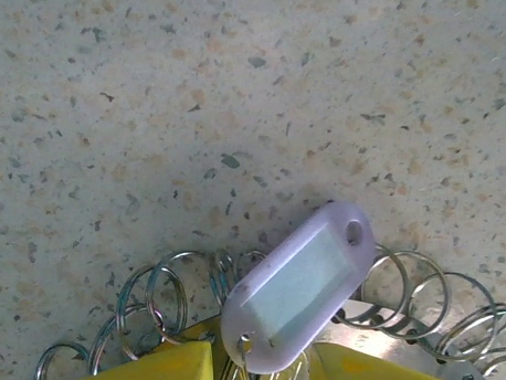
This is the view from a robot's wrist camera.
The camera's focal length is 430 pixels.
How far away does the pale lilac tag sit from the point where this was shot in centimeters? Answer: 9.8 cm
I'm curious how long the pale lilac tag is. Use centimeters. Answer: 4.8 cm
